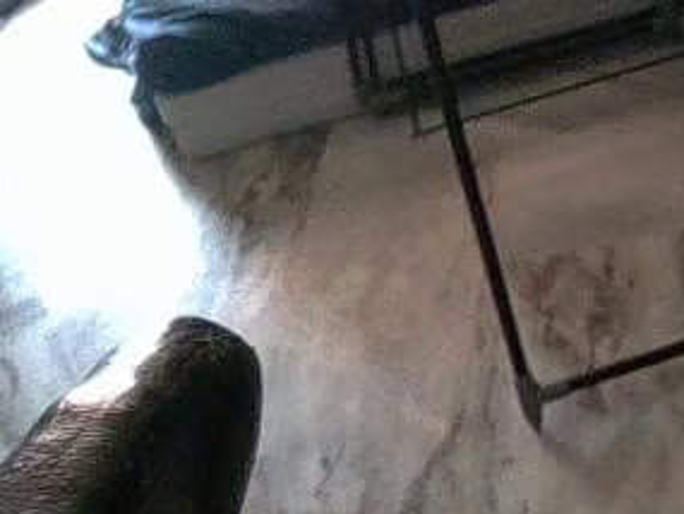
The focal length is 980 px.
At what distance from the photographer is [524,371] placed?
104.9 centimetres

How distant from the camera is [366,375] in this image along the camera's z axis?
121.4cm

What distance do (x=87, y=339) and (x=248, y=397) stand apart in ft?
4.42

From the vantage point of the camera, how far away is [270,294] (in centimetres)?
138.8

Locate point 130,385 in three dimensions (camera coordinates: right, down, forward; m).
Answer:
(-0.017, 0.011, 0.083)

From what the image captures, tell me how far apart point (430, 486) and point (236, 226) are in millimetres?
627

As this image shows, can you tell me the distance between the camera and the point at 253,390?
101mm

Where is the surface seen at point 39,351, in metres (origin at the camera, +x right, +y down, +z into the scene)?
(-0.406, 0.132, 1.404)

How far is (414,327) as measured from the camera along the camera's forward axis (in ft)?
4.14

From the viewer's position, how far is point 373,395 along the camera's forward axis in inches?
46.64

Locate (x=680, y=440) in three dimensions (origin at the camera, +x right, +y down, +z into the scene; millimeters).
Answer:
(367, 200, 1014)

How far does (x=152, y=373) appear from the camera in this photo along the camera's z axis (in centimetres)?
8.6

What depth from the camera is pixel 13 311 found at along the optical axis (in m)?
1.49

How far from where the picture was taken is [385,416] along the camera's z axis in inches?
45.30

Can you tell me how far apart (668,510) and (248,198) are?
88.0 cm

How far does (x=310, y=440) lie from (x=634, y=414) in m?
0.38

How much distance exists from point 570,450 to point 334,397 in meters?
0.30
